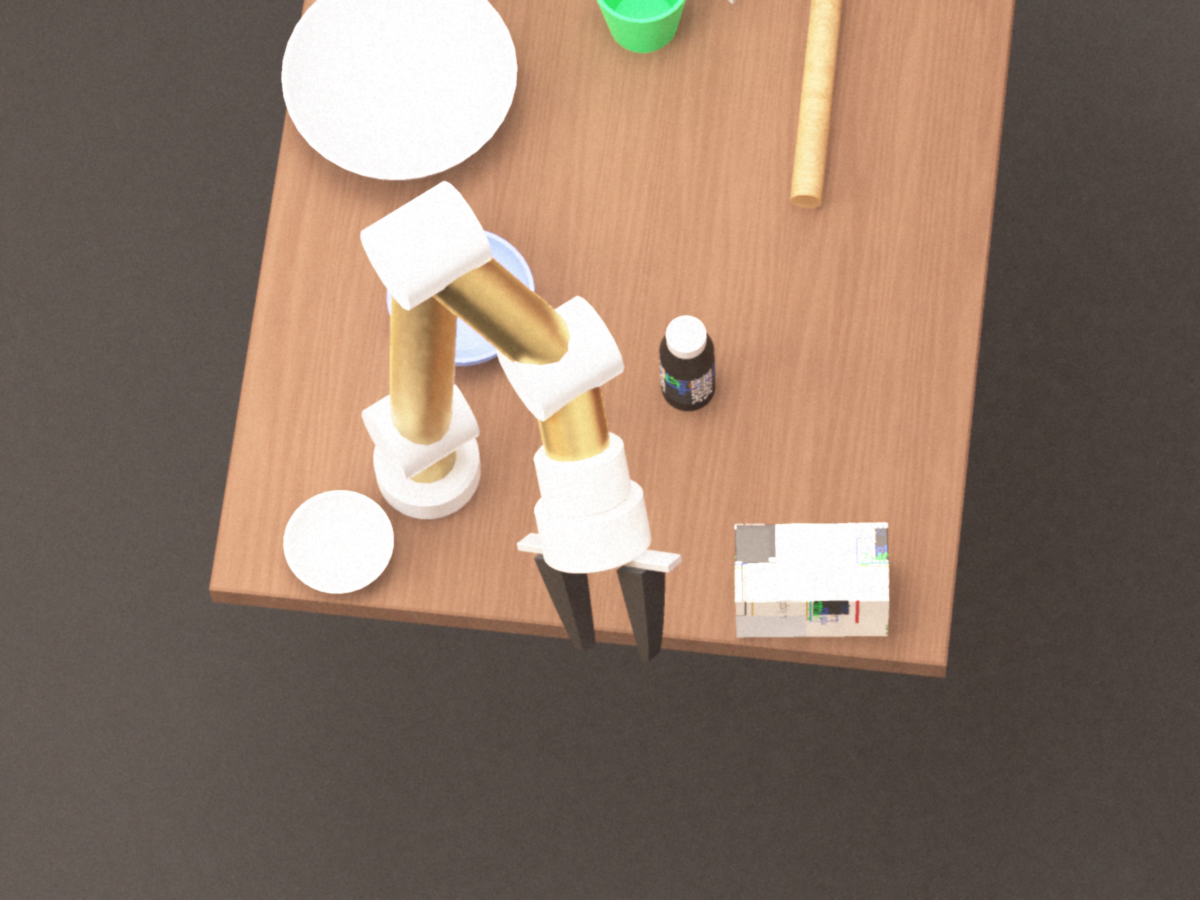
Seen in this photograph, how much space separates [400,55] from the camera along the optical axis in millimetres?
4227

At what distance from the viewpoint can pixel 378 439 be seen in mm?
3999

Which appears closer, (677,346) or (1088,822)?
(677,346)

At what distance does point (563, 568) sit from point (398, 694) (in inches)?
40.40

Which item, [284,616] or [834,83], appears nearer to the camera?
[834,83]

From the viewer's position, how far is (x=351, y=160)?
4169 millimetres

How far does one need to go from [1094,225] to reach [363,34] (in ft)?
3.089

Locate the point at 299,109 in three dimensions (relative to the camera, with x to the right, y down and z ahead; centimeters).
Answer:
(-23.9, -27.1, 417.1)

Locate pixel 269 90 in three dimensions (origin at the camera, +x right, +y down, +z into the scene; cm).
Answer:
(-31.3, -34.1, 497.2)

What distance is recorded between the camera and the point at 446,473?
159.42 inches

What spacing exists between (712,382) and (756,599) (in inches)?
8.18

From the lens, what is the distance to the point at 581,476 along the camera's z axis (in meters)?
3.699

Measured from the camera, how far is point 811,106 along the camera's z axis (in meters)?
4.174

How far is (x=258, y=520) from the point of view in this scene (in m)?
4.081

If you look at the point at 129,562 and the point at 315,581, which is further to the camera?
the point at 129,562

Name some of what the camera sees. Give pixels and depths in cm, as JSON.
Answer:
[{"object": "bottle", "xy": [687, 365], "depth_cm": 403.1}]

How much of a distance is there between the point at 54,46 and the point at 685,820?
38.71 inches

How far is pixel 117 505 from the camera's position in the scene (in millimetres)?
4815
